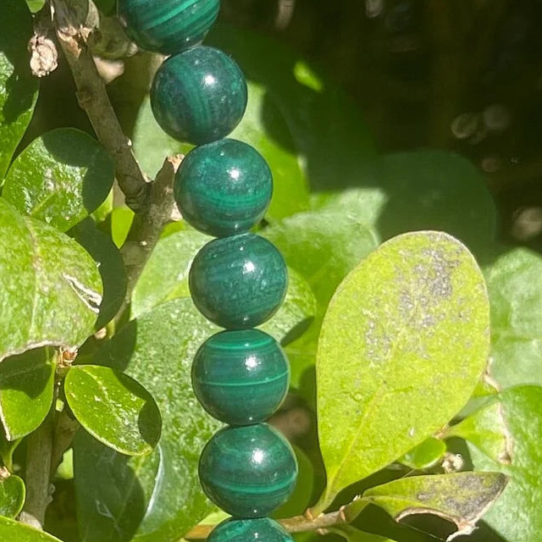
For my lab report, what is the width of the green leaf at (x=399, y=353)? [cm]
Roughly 1.5 cm
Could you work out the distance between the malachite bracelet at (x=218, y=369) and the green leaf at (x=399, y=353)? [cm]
Roughly 1.9 cm
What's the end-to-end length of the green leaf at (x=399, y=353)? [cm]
Roughly 2.6 cm
